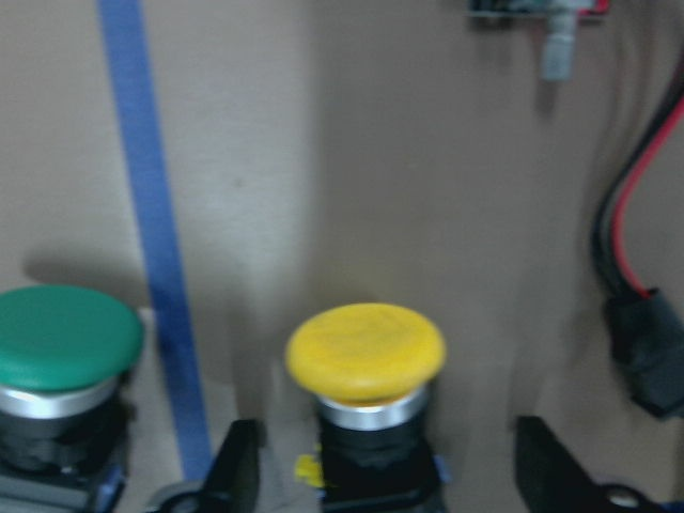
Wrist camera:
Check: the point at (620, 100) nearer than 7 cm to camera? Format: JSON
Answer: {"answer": false}
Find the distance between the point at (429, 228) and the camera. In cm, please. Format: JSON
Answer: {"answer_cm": 13.8}
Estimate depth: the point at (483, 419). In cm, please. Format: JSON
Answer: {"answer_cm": 15.7}
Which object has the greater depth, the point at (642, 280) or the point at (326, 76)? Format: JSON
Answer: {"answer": "point at (642, 280)"}
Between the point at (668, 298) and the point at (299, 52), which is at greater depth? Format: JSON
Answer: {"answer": "point at (668, 298)"}
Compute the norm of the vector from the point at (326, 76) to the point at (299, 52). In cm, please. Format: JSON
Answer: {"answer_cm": 0.8}
